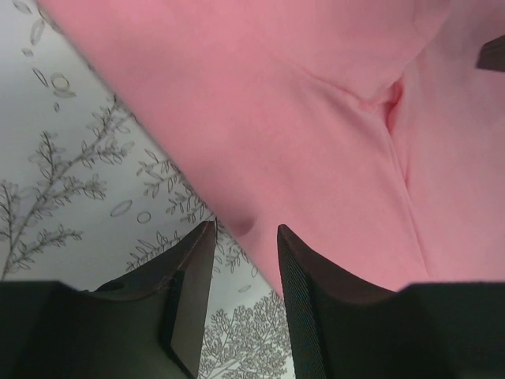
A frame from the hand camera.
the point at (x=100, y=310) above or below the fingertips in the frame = below
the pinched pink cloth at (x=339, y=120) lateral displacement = 5.2 cm to the right
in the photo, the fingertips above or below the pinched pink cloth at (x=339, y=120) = below
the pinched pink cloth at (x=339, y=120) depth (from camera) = 16.7 cm
